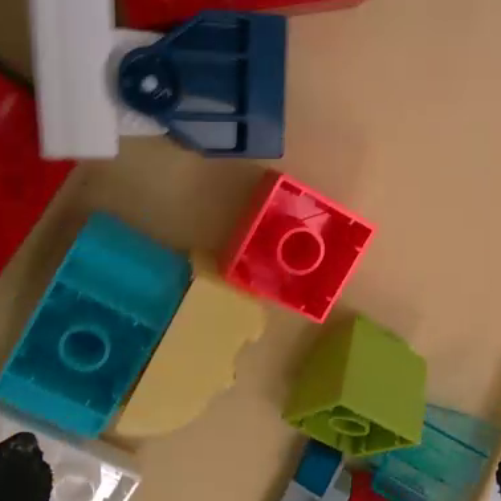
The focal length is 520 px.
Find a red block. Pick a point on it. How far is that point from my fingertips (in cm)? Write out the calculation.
Where the fingertips would meet: pixel (271, 463), depth ~ 9.5 cm
Red block: pixel (300, 248), depth ~ 15.2 cm
Forward = object depth - fingertip depth = 15.2 - 9.5 = 5.7 cm
Right of the fingertips ~ 0.9 cm
Down from the fingertips ~ -4.2 cm
Straight-line distance = sqrt(forward**2 + right**2 + down**2) = sqrt(5.7**2 + 0.9**2 + (-4.2)**2) = 7.1 cm
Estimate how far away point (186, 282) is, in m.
0.143
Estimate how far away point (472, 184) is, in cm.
17.0
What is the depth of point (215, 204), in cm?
15.9
